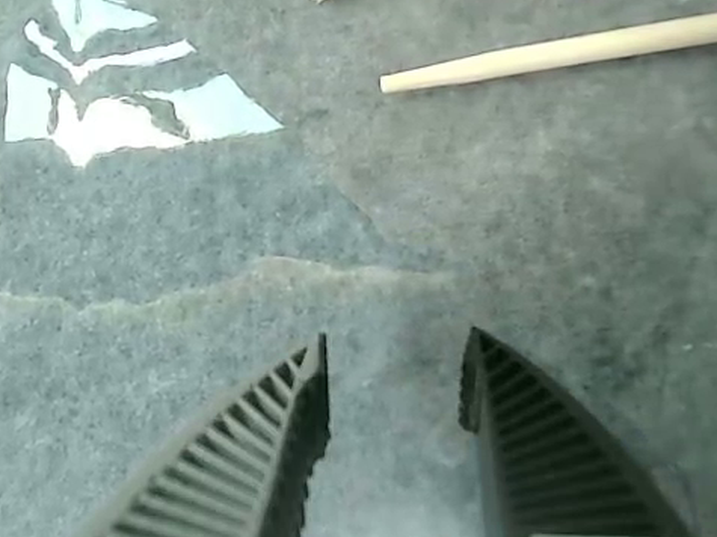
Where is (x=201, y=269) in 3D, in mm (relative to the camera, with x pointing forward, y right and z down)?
(169, -39, 0)

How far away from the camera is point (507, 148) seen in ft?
0.485

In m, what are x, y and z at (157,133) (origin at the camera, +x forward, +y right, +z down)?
(0.180, -0.053, -0.035)

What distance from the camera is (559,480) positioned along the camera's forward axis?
0.091m

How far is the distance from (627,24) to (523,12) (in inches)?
0.89

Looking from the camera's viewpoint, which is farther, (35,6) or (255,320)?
(35,6)

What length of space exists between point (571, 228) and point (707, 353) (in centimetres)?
3.5

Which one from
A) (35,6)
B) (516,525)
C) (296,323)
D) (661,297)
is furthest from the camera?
(35,6)

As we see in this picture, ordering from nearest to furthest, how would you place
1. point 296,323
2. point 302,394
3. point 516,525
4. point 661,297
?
1. point 516,525
2. point 302,394
3. point 661,297
4. point 296,323

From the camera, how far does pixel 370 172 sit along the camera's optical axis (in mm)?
158

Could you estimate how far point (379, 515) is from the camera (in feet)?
0.476

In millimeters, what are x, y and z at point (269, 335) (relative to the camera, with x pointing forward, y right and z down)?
(160, -21, 16)

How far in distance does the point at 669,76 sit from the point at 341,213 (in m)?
0.076

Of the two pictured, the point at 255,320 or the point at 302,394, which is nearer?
the point at 302,394

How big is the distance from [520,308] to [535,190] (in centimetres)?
2.6

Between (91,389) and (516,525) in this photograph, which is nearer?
(516,525)

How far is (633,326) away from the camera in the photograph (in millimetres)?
134

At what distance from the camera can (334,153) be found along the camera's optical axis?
0.531 ft

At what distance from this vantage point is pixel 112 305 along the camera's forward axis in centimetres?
17.7

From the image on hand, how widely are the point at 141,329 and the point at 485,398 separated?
0.321 ft

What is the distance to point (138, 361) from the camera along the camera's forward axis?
171mm

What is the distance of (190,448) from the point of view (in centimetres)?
9.9
